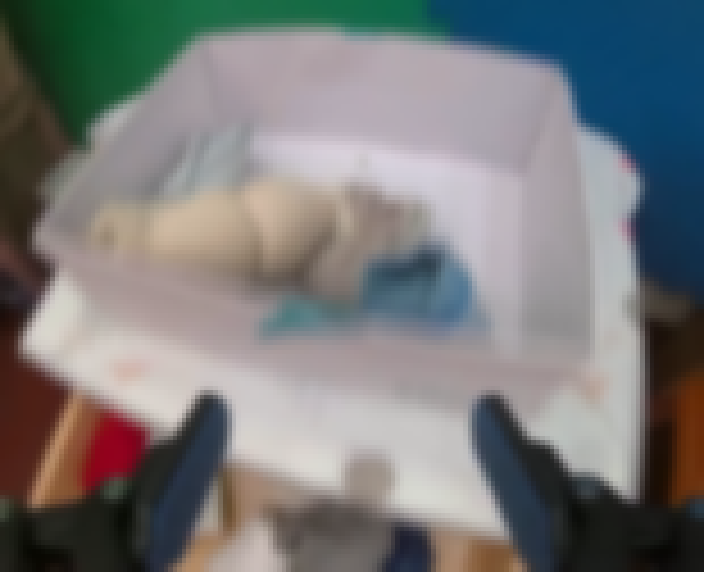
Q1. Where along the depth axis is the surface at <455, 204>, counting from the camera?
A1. 340 mm

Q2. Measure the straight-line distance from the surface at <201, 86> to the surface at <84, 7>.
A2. 342 mm

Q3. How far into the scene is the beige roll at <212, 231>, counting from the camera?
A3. 219 mm

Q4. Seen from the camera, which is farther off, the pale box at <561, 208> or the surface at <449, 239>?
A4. the surface at <449, 239>

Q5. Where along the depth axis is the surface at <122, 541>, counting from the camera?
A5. 59 mm

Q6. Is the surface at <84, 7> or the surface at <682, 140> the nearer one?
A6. the surface at <682, 140>

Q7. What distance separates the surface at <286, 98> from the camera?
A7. 342 mm

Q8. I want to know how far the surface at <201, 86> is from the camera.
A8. 326 mm

